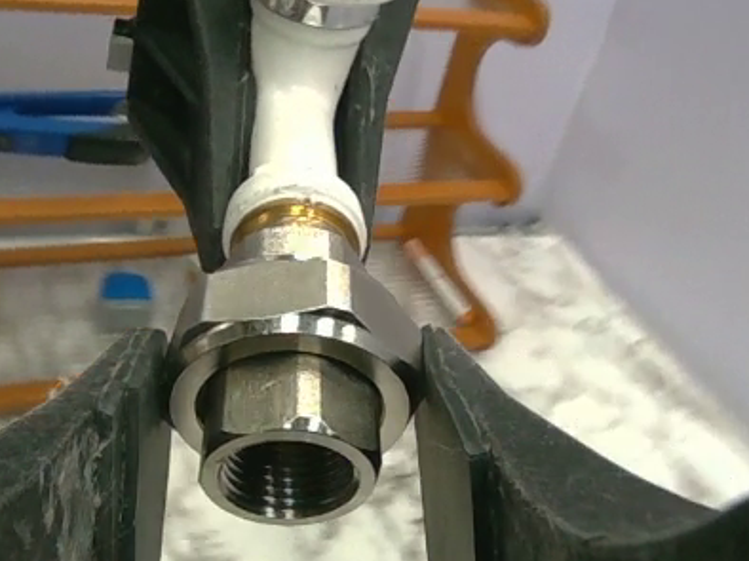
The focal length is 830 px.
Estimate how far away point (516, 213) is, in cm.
102.3
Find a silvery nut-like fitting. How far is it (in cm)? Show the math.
Pixel: (293, 398)
Edge pixels: (210, 275), (372, 489)
Apparent size = √((372 - 210)² + (489 - 275)²) = 268 px
Real size ≈ 4.0 cm
Distance = focal length · real size / apparent size = 830 · 4.0 / 268 = 12.4 cm
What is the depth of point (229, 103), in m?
0.181
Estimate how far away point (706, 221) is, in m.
0.801
